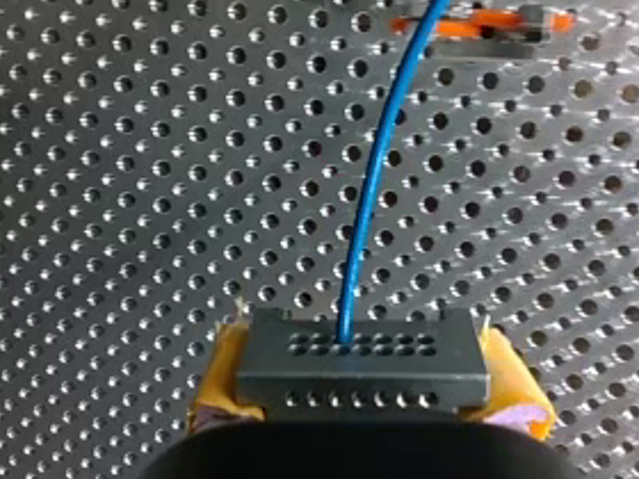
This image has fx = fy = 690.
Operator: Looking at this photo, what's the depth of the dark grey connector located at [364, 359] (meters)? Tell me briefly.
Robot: It's 0.112 metres away.
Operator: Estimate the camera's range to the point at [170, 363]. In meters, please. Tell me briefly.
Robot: It's 0.393 metres away.
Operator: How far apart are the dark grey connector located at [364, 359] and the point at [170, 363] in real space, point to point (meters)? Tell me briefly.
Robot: Close to 0.300 metres.
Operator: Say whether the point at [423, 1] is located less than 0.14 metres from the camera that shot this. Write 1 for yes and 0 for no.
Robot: 0
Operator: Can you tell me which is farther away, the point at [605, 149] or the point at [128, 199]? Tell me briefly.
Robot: I'd go with the point at [128, 199].
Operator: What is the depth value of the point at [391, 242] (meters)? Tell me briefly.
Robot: 0.344 metres from the camera.
